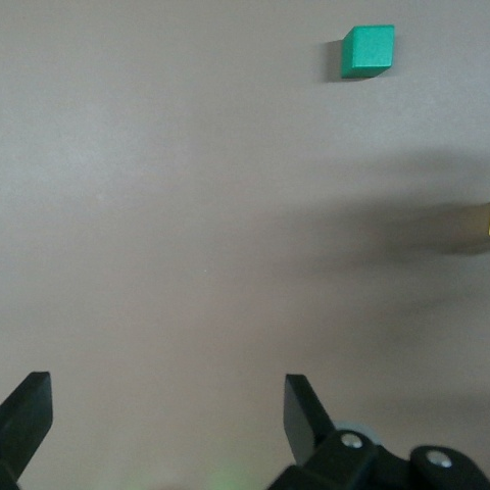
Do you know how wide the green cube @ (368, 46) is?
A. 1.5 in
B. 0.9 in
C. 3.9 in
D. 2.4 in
D. 2.4 in

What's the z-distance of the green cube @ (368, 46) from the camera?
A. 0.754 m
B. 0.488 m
B. 0.488 m

